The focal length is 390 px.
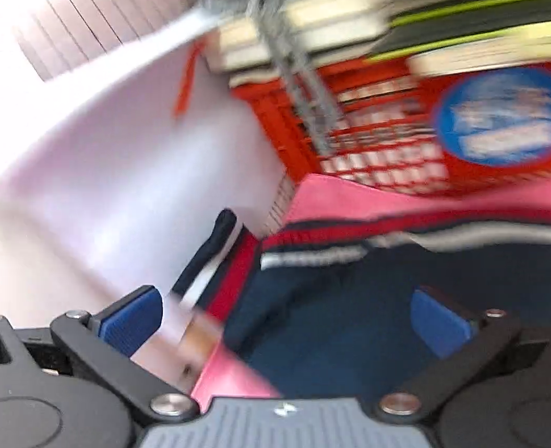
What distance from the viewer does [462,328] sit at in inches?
3.93

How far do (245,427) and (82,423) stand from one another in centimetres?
2.7

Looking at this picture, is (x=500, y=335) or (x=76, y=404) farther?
(x=500, y=335)

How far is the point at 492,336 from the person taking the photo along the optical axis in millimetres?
80

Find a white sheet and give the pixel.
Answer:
[119,172]

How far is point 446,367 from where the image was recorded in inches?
2.78

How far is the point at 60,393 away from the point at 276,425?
40 millimetres

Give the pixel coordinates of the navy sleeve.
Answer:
[391,292]

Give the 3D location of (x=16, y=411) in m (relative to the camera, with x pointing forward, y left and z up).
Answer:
(0.051, 0.045, -0.033)

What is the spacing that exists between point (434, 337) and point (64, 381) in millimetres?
110

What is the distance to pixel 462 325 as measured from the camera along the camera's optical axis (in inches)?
3.96

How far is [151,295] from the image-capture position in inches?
5.19

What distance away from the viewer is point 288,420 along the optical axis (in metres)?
0.06

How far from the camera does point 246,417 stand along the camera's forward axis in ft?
0.19

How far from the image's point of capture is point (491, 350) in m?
0.07

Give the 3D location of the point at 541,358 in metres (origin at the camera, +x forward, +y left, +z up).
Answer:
(0.066, -0.057, -0.030)

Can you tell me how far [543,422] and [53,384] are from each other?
0.09 meters

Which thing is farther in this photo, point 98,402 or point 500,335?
point 500,335

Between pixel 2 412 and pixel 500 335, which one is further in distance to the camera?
pixel 500 335

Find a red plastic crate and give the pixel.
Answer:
[468, 131]
